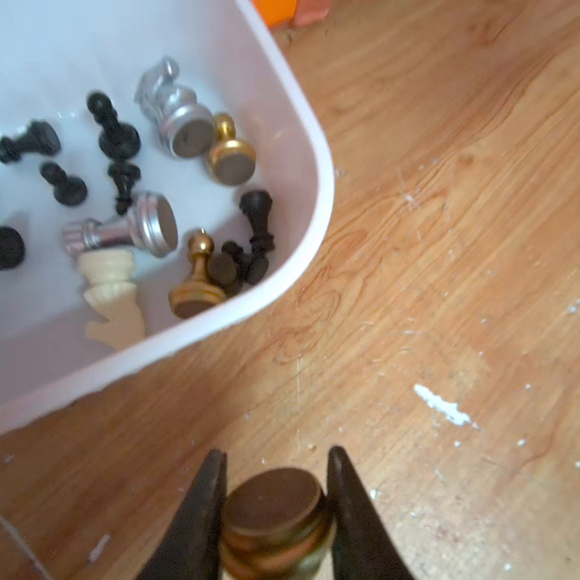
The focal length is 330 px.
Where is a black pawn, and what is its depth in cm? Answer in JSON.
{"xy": [69, 186], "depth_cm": 16.4}
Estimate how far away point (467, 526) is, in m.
0.14
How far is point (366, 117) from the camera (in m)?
0.20
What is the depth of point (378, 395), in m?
0.15
